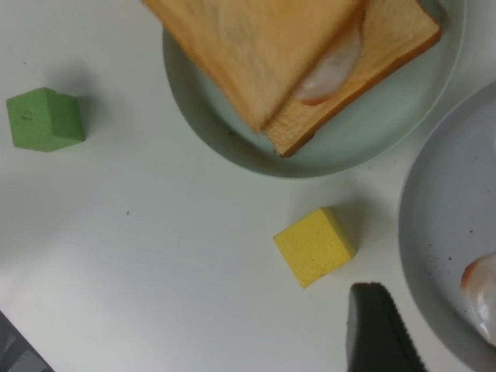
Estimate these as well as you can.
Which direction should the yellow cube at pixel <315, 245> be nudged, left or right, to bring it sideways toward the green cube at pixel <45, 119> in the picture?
Left
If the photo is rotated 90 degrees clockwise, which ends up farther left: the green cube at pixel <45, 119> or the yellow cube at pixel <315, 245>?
The yellow cube
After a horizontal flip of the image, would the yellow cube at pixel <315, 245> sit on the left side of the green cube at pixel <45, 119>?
Yes
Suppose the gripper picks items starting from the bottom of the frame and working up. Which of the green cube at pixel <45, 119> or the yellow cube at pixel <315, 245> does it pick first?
The yellow cube
